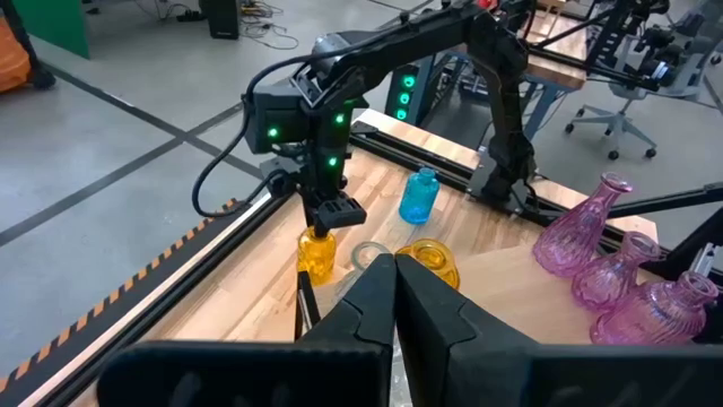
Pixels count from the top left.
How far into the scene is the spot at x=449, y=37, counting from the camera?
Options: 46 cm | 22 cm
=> 46 cm
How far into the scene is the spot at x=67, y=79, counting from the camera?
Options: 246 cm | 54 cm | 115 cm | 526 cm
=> 246 cm
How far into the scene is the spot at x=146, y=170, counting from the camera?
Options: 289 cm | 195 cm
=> 195 cm
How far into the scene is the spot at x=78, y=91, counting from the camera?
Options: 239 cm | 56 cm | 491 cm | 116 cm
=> 239 cm
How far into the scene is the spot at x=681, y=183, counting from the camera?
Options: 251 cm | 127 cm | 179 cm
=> 251 cm
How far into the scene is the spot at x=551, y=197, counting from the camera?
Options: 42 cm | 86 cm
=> 86 cm
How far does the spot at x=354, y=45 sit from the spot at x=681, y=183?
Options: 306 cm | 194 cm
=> 306 cm
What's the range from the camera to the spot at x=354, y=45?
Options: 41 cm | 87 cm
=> 41 cm
